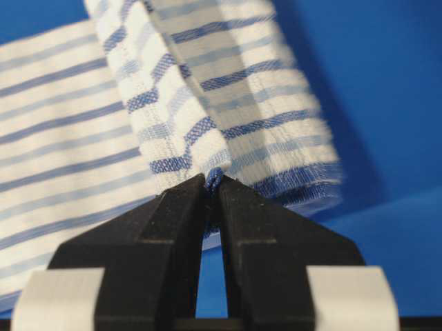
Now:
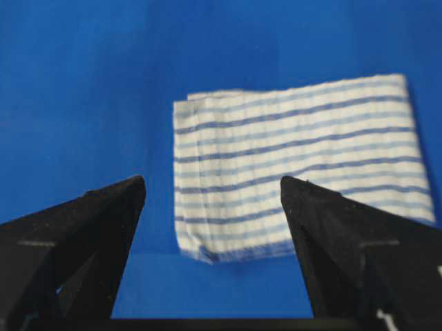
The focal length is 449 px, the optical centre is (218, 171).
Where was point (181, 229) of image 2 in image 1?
out of view
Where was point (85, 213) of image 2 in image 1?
on the gripper
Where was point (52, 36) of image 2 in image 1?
out of view
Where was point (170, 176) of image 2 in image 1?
out of view
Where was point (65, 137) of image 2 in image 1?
out of view
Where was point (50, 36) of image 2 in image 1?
out of view
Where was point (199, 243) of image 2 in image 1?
out of view
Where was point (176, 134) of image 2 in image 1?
out of view
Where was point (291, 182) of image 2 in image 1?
on the gripper
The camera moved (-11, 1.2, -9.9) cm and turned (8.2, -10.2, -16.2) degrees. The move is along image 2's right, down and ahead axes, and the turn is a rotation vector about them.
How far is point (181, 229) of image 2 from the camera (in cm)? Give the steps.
In image 1: out of view, so can't triangulate
Depth ≈ 32.9 cm
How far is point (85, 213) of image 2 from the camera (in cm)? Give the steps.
In image 1: it moves with the camera, so can't triangulate
Depth ≈ 10.9 cm
